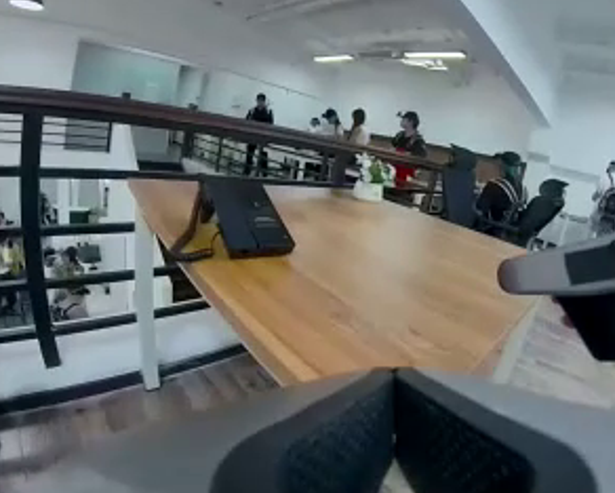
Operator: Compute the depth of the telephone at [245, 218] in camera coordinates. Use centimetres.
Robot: approximately 60.2 centimetres
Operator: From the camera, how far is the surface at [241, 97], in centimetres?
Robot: approximately 702.7 centimetres
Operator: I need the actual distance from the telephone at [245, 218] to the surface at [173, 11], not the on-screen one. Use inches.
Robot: approximately 292.3 inches
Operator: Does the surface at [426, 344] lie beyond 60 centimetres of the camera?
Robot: no
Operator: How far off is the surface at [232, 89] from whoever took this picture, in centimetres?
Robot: approximately 701.1 centimetres
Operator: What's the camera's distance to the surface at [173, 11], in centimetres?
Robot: approximately 558.1 centimetres
